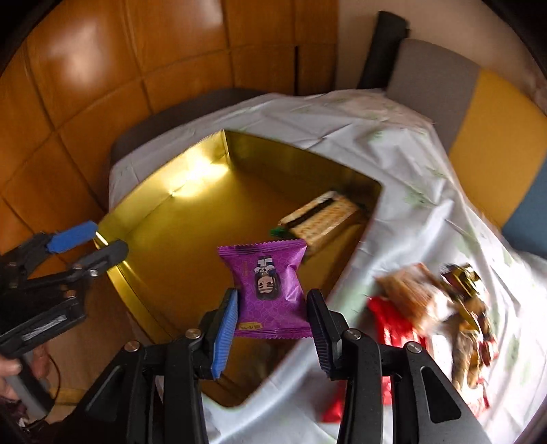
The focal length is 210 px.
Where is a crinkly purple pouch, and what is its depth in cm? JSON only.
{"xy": [272, 304], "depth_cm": 10.9}
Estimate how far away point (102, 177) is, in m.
0.632
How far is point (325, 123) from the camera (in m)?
0.400
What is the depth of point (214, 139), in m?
0.315
